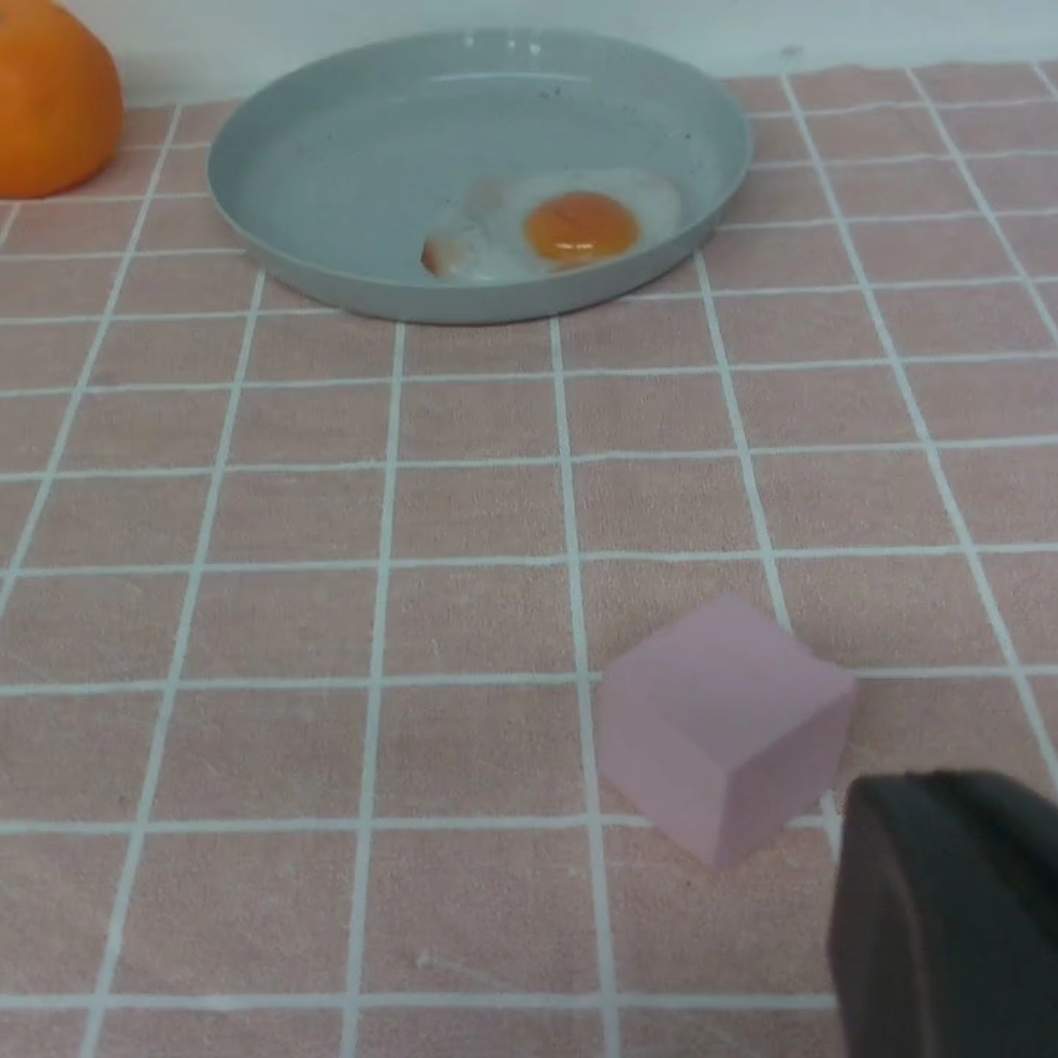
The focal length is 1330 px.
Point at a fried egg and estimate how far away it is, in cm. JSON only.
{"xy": [548, 222], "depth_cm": 43.2}
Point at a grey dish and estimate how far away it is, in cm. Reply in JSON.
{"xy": [431, 112], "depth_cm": 51.1}
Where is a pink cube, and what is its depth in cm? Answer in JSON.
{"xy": [725, 707], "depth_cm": 24.5}
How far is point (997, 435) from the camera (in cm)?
35.2
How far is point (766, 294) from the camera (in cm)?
41.0
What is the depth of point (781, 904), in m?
0.255
